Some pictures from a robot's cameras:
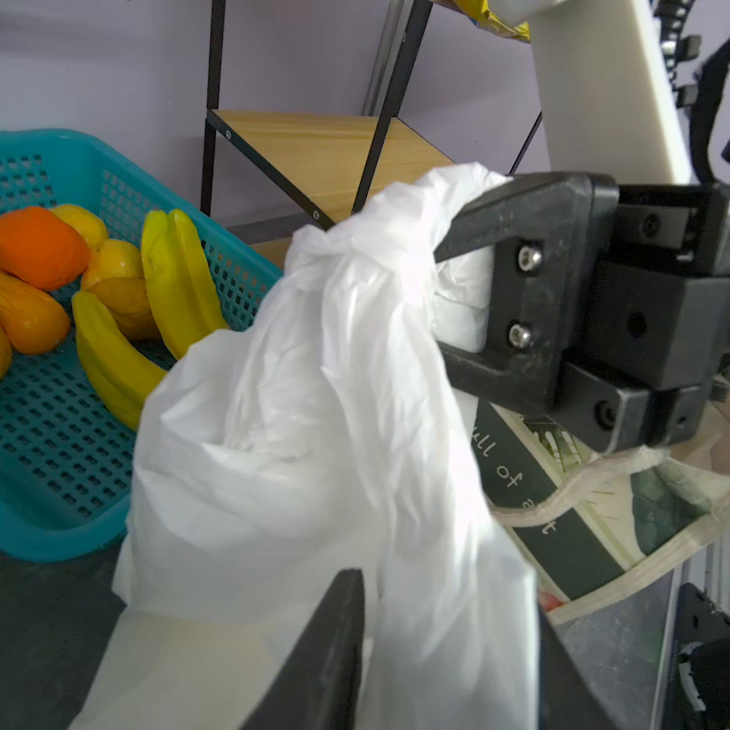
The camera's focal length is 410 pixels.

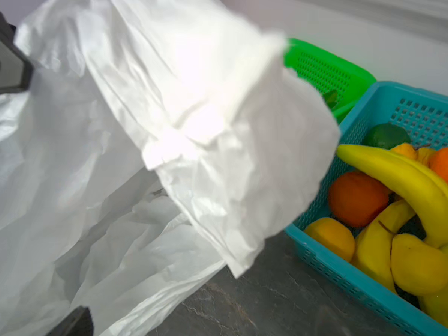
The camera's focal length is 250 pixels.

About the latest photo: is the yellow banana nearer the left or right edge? right
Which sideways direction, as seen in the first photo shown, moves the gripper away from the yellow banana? right
